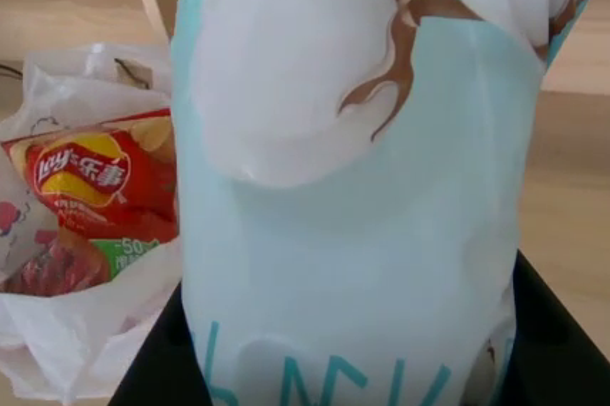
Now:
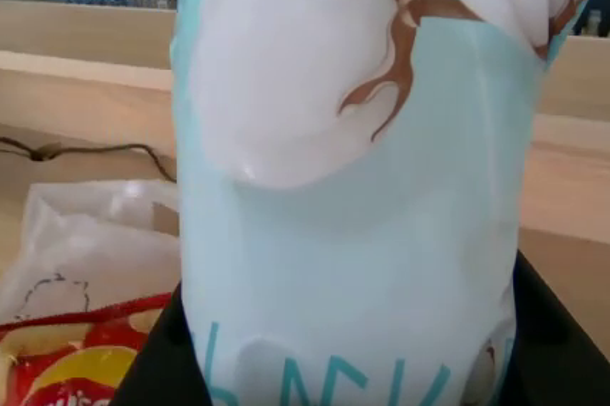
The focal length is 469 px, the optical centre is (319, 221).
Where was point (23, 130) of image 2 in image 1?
[14, 56]
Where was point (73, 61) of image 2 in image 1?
out of view
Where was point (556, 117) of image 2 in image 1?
out of view
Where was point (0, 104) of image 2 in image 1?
out of view
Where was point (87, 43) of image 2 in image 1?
out of view
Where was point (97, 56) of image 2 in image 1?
out of view
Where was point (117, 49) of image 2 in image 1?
out of view
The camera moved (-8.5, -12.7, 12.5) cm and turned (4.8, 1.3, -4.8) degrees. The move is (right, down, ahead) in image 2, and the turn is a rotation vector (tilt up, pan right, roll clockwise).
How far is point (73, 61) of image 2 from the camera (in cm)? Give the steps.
Same point in image 1: out of view, so can't triangulate
Estimated depth: about 42.7 cm
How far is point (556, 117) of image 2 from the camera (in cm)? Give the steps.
Same point in image 1: out of view, so can't triangulate
Estimated depth: about 30.7 cm
